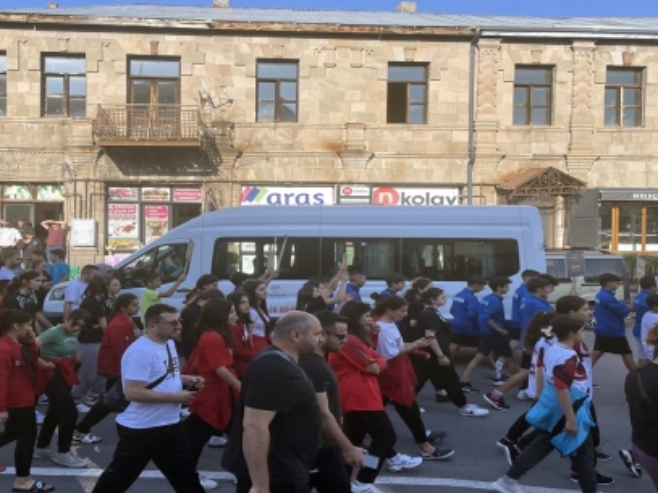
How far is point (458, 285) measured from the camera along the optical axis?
12.5 m

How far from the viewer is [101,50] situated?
856 inches

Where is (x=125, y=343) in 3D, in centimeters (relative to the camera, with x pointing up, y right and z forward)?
(-94, -196, 712)

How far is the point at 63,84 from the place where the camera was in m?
21.8

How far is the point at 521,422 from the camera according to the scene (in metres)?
6.84

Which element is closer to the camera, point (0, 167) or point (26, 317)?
point (26, 317)

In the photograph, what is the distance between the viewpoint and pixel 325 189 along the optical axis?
75.4 ft

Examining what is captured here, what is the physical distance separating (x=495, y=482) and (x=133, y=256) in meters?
7.48

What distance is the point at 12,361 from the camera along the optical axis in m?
5.62

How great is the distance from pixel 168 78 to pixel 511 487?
61.7 feet

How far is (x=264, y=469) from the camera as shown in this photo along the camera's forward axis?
368cm

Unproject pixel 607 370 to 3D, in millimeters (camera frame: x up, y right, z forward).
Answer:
(-1826, 4060, 11561)

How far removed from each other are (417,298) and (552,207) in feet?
50.8

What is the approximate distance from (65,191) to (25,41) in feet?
14.9

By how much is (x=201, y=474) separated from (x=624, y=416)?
5151mm

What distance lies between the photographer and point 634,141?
24380mm

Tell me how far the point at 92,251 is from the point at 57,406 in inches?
640

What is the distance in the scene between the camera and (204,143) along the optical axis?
2191cm

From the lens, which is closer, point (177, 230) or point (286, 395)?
point (286, 395)

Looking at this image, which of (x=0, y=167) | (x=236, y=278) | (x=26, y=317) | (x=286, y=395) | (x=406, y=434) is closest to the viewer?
(x=286, y=395)

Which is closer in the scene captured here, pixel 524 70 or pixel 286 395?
pixel 286 395

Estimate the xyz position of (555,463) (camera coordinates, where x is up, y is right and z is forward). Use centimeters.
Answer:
(-196, 204, 710)

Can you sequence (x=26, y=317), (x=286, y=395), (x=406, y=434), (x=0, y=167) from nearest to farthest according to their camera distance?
(x=286, y=395)
(x=26, y=317)
(x=406, y=434)
(x=0, y=167)
